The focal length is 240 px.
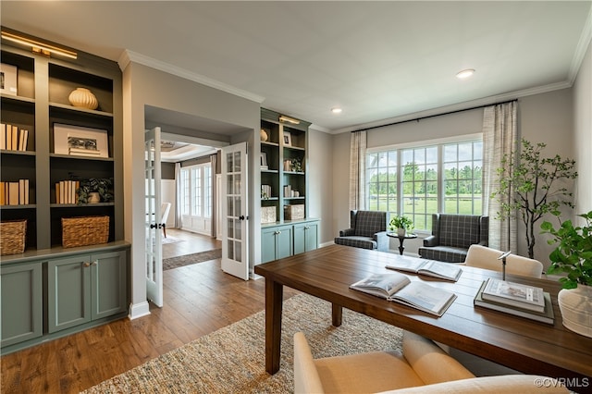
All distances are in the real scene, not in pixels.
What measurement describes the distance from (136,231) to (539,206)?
5.17m

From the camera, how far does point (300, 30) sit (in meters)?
2.14

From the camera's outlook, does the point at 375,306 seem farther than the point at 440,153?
No

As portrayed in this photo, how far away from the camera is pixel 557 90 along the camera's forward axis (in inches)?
131

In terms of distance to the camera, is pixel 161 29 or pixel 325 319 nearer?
pixel 161 29

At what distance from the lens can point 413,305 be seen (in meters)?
1.13

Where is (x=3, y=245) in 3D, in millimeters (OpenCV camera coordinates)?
(-2442, 405, 2027)

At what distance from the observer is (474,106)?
3961 millimetres

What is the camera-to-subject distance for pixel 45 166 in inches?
90.1

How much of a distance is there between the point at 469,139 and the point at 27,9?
547 cm

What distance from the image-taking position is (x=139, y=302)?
2570mm

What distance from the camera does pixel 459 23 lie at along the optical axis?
2.06 metres

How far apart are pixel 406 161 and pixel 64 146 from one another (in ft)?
17.0

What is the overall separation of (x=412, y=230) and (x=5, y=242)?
17.6 ft

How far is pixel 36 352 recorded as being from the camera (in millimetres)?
1989

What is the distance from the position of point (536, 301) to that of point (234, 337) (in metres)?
2.15

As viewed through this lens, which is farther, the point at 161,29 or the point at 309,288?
the point at 161,29

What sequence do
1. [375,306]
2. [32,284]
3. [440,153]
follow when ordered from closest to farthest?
1. [375,306]
2. [32,284]
3. [440,153]

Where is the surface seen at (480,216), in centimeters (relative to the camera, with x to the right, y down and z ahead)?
(285, 31, 375)

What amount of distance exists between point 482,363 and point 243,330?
1858 millimetres

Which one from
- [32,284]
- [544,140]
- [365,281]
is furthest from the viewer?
[544,140]

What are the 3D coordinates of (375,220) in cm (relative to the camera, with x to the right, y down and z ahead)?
(153, 46, 471)

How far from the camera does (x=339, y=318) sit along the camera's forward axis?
7.84ft
